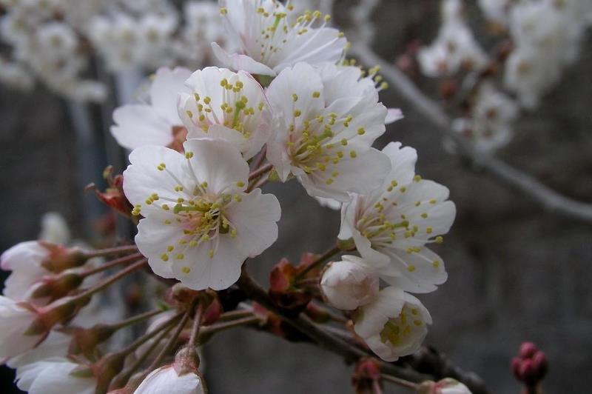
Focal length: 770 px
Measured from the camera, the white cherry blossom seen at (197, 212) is 5.6 inches away.
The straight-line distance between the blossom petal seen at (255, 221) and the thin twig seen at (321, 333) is 1.2 inches.
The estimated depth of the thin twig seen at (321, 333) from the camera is 6.0 inches.
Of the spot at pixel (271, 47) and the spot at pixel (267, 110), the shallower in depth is the spot at pixel (267, 110).
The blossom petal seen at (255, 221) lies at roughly 5.4 inches from the camera.
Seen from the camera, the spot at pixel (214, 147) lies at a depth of 5.1 inches.
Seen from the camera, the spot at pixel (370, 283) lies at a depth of 5.4 inches.
